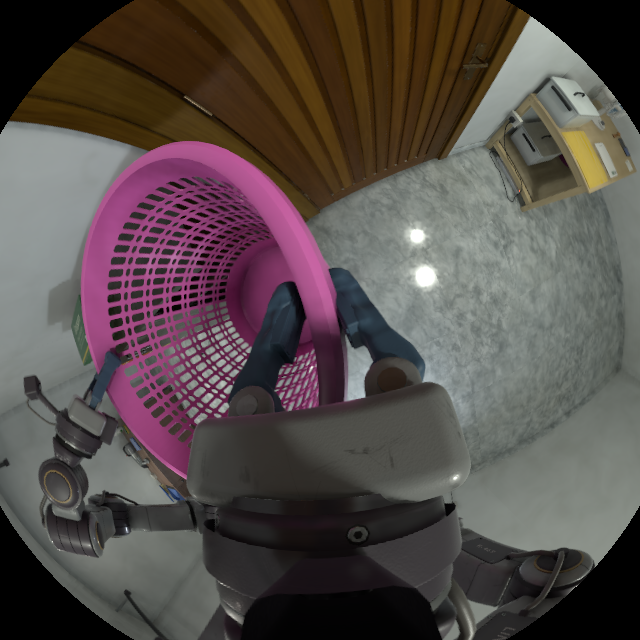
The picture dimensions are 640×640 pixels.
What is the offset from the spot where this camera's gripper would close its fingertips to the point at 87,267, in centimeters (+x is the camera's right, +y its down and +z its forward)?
(-25.8, -4.3, 2.5)

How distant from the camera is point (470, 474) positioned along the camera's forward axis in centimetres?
151.5

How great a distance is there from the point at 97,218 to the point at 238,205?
0.156 meters

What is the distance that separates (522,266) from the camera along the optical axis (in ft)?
3.755

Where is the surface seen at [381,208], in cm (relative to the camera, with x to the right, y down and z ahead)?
(41.4, -75.0, 133.4)

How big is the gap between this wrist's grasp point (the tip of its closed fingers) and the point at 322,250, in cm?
145.1

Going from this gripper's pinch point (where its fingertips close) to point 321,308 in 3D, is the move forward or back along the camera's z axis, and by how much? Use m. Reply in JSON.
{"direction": "back", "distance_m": 0.030}

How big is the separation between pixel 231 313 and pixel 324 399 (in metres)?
0.385

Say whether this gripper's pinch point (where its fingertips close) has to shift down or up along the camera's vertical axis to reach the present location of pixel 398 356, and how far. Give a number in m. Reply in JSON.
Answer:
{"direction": "down", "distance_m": 0.028}

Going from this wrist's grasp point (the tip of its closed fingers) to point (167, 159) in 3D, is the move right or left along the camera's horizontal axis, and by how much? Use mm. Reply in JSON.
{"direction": "left", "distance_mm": 97}

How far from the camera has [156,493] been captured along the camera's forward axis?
1.602m

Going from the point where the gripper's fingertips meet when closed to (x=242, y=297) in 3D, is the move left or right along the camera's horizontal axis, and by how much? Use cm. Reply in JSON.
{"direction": "left", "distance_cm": 16.6}

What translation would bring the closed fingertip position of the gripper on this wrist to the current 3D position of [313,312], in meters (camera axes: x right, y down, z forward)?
(0.000, 0.013, -0.029)

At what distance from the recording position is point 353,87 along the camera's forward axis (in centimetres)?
40.1

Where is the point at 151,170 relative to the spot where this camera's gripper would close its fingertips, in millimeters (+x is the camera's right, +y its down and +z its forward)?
(-126, -98, -14)

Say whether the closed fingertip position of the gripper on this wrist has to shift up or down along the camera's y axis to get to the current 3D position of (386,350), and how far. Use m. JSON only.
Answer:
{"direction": "down", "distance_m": 0.026}

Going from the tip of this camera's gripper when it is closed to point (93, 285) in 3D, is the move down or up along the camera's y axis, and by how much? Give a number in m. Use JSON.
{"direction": "up", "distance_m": 0.025}

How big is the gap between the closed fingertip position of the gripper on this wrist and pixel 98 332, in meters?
0.287

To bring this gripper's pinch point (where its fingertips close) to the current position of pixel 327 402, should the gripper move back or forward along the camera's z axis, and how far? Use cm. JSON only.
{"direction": "back", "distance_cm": 2.0}

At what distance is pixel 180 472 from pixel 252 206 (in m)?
0.297
